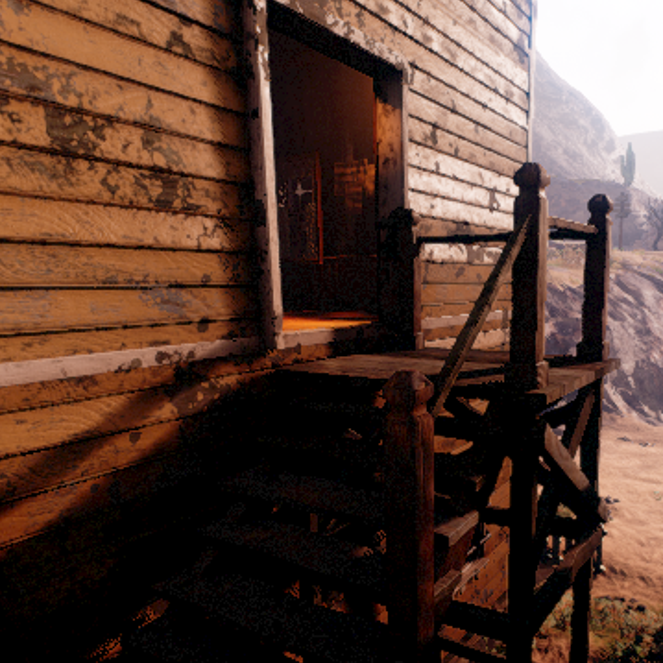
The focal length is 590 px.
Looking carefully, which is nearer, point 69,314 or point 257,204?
point 69,314

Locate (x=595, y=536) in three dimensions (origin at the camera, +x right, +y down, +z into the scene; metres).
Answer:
(2.06, 1.60, 4.21)

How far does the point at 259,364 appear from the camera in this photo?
4.25 metres

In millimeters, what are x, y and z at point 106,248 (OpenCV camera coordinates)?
(-1153, -409, 3448)

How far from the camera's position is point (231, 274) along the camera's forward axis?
160 inches

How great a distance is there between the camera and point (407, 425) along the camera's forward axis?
216 cm

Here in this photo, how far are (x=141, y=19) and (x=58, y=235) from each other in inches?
50.6

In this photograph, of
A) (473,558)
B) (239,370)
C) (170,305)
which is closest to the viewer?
(170,305)

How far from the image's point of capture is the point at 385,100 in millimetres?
5413

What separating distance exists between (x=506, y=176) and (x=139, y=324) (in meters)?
5.28

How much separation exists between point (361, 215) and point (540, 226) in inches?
262

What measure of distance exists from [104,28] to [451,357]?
2474 mm

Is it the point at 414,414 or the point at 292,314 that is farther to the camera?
the point at 292,314

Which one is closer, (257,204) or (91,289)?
(91,289)

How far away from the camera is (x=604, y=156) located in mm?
73750

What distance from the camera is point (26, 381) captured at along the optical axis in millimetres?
3115

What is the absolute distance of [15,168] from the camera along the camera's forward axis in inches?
123

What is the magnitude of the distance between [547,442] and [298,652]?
166 centimetres

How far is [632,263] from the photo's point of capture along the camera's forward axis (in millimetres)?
29794

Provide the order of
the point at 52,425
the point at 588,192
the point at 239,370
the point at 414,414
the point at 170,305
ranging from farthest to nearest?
the point at 588,192 > the point at 239,370 > the point at 170,305 > the point at 52,425 > the point at 414,414

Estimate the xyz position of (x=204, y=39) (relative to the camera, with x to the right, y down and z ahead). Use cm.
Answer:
(-70, -169, 391)

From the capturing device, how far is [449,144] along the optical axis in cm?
618

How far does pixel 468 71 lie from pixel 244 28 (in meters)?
3.13
